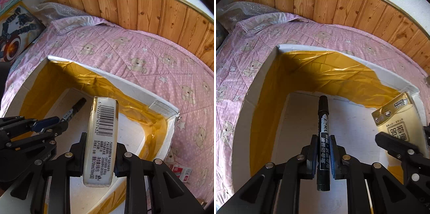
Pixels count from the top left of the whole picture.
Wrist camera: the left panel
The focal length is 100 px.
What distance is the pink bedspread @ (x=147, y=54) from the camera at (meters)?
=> about 0.282 m
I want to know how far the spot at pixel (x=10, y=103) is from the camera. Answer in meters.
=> about 0.116 m
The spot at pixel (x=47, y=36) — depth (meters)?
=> about 0.365 m
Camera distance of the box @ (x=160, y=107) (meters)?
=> about 0.105 m
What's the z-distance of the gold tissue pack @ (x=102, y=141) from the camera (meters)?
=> about 0.078 m
